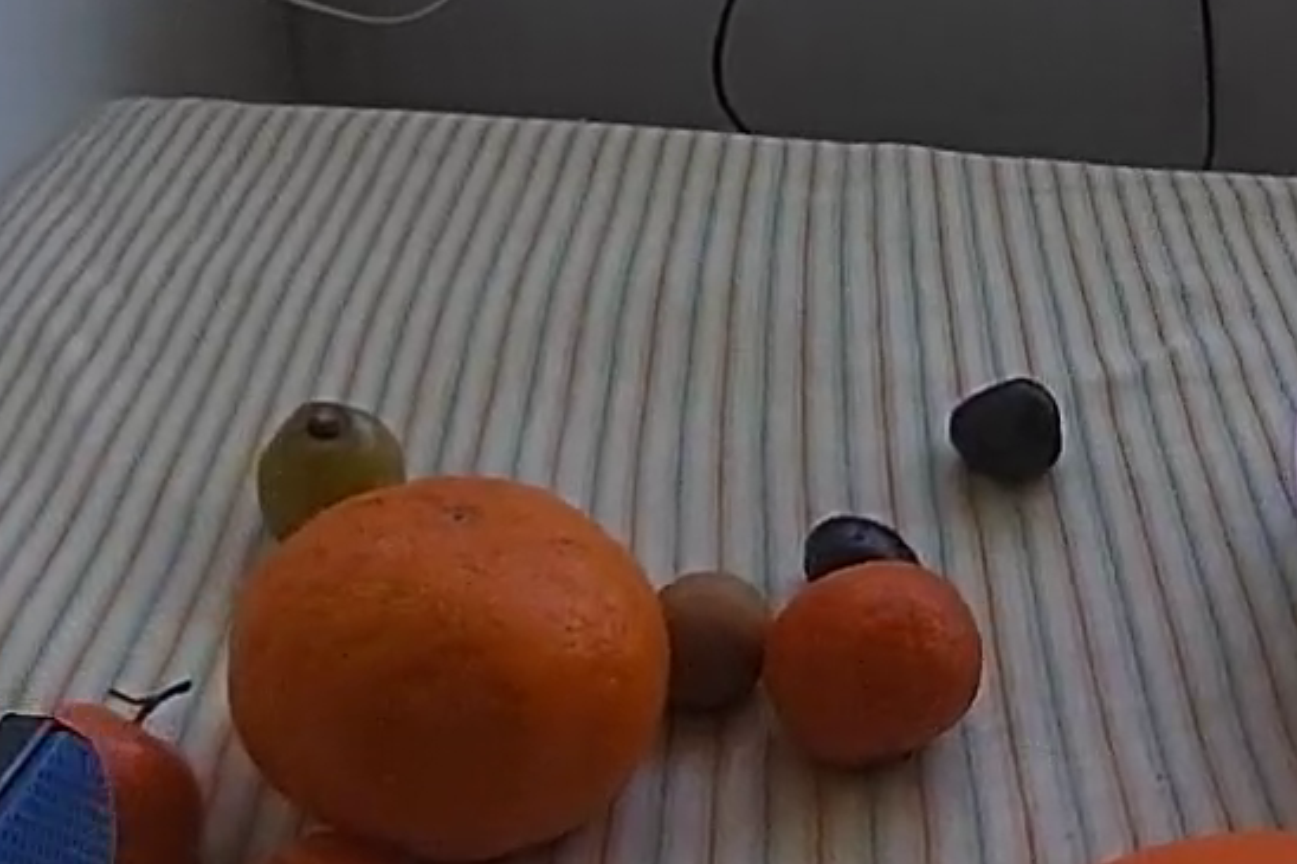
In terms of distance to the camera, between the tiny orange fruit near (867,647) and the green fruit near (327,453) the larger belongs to the green fruit.
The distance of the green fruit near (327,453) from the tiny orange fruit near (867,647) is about 4.8 inches.
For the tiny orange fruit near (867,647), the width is 1.5 inches.
